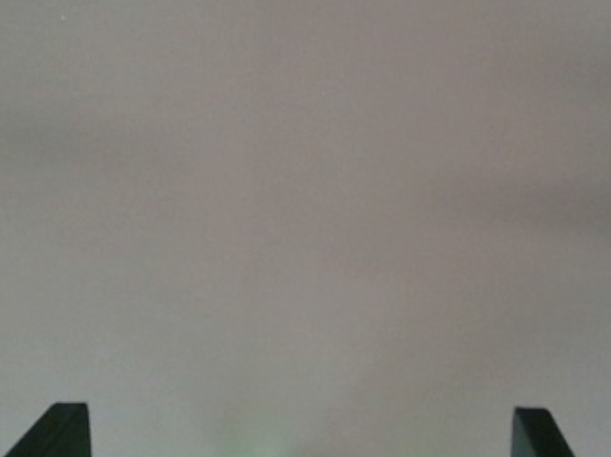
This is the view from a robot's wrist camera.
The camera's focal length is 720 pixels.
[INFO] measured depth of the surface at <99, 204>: 57.6 cm.
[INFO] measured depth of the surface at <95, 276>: 61.0 cm.
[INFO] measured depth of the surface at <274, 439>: 66.8 cm.
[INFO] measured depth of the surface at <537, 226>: 53.3 cm.
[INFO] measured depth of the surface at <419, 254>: 55.7 cm.
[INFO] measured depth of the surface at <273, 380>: 63.6 cm.
